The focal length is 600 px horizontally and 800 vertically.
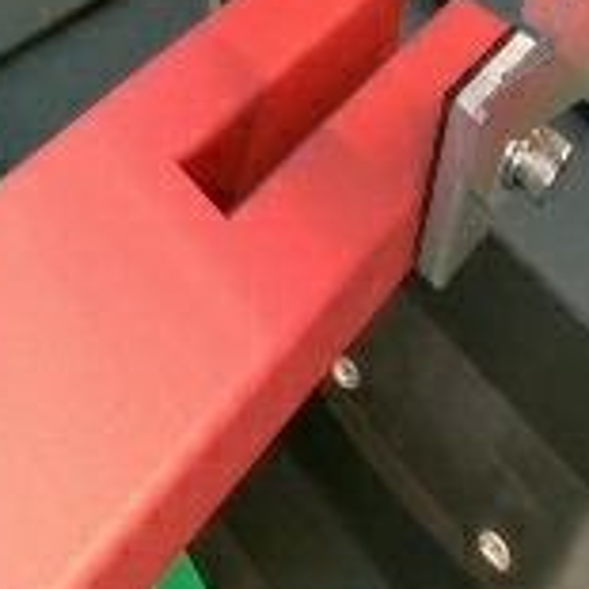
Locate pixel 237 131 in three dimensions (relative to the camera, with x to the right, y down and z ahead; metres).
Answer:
(-0.013, -0.028, 0.135)

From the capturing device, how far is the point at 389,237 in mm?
120

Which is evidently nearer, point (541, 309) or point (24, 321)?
point (24, 321)

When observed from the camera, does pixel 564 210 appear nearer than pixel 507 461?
No

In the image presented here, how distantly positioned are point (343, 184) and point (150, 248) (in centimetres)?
4.0

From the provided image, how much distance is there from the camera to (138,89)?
132 mm

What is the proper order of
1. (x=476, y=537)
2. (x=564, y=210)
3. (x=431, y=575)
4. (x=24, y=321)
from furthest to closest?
(x=564, y=210) > (x=476, y=537) > (x=431, y=575) > (x=24, y=321)

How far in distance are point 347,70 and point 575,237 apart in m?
0.20

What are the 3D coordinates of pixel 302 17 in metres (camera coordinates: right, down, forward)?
(0.002, -0.052, 0.145)

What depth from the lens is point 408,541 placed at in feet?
0.63

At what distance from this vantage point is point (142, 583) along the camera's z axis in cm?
10.4

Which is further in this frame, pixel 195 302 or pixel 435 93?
pixel 435 93

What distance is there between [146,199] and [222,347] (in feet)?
0.10

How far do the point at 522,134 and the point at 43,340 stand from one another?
0.09m

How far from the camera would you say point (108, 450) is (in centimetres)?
9.7

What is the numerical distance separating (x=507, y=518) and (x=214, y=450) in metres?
0.17

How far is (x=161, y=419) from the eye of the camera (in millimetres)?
99

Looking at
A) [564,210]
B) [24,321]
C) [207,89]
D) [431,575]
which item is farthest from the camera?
[564,210]

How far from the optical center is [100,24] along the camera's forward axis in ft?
1.14

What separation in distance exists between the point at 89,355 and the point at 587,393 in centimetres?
20.2

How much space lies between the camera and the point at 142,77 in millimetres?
134

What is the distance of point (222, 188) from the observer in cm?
14.1

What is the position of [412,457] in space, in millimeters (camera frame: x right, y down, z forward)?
(47, 49, 240)
